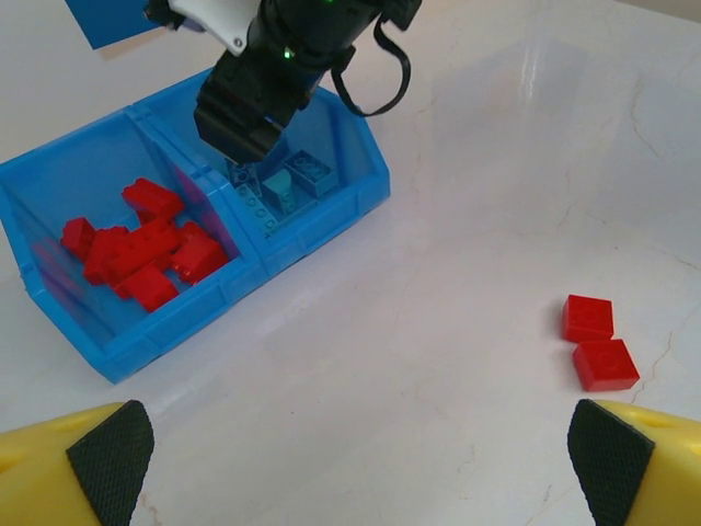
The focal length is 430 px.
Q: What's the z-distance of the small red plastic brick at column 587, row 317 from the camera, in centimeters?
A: roughly 33.3 centimeters
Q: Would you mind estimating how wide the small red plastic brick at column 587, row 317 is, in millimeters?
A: roughly 36 millimeters
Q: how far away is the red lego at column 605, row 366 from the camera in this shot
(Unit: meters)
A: roughly 0.306 meters
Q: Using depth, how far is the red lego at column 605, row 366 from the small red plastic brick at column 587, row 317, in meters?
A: roughly 0.042 meters
